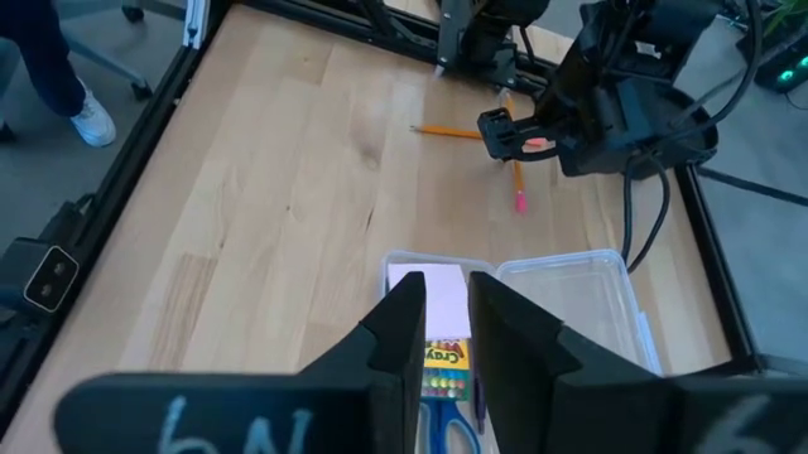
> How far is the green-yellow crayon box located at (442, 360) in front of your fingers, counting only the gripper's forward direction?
Estimated 20 cm.
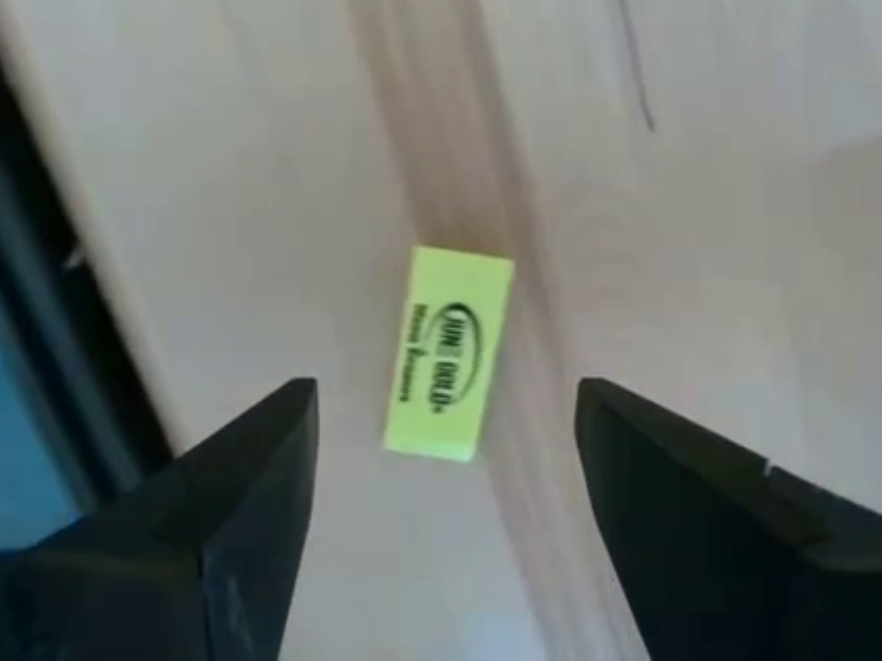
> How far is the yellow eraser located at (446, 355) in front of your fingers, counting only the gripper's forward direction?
Estimated 4 cm.
